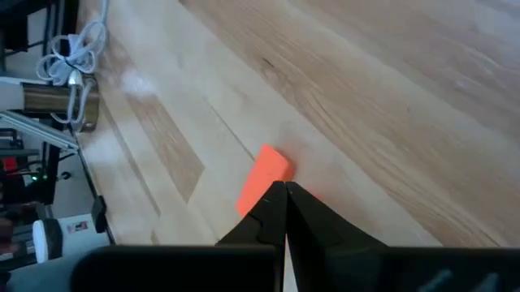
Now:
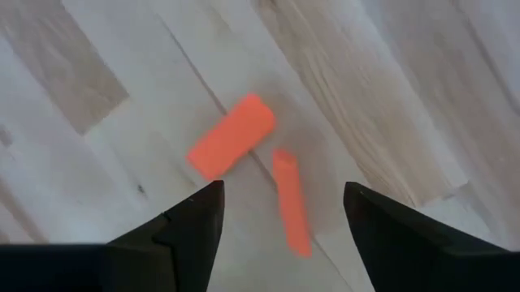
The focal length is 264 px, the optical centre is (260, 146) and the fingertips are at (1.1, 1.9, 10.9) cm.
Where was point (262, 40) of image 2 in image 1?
[271, 97]
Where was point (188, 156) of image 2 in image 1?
[234, 205]
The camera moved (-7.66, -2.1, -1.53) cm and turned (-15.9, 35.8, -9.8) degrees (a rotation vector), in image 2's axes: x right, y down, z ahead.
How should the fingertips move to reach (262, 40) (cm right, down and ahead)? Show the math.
Same point in image 1: (271, 97)
Lens distortion: small
With the camera's turn undone = (271, 97) rotated by (15.9, -35.8, 9.8) degrees = (96, -20)
Parallax in x = 96 - 262 = -166 px
Pixels from centre = 96 - 260 = -164 px
Depth = (focal length · move right - pixels from centre · move ahead) / parallax = (264 · (-7.66) - (-164) · (-1.53)) / (-166) = (-2022.24 - 250.92) / (-166) = -2273.16 / (-166) = 13.7 cm
Right of the camera = (x - centre x) · depth / focal length = (262 - 260) · 13.7 / 264 = 0.1 cm
Down from the camera = (y - centre y) · depth / focal length = (40 - 146) · 13.7 / 264 = -5.5 cm
From the fingertips = (right, down, depth) - fingertips = (0.1, -5.5, 13.7) - (1.1, 1.9, 10.9) = (-1.0, -7.4, 2.8) cm
Between the fingers? no
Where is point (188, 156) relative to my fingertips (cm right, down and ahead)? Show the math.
Same point in image 1: (234, 205)
Lens distortion: small
With the camera's turn undone = (234, 205) rotated by (15.9, -35.8, 9.8) degrees = (23, 111)
Parallax in x = 23 - 188 = -165 px
Pixels from centre = 23 - 260 = -237 px
Depth = (focal length · move right - pixels from centre · move ahead) / parallax = (264 · (-7.66) - (-237) · (-1.53)) / (-165) = (-2022.24 - 362.61) / (-165) = -2384.85 / (-165) = 14.5 cm
Right of the camera = (x - centre x) · depth / focal length = (188 - 260) · 14.5 / 264 = -4.0 cm
Down from the camera = (y - centre y) · depth / focal length = (156 - 146) · 14.5 / 264 = 0.5 cm
From the fingertips = (right, down, depth) - fingertips = (-4.0, 0.5, 14.5) - (1.1, 1.9, 10.9) = (-5.1, -1.4, 3.6) cm
Between the fingers? no
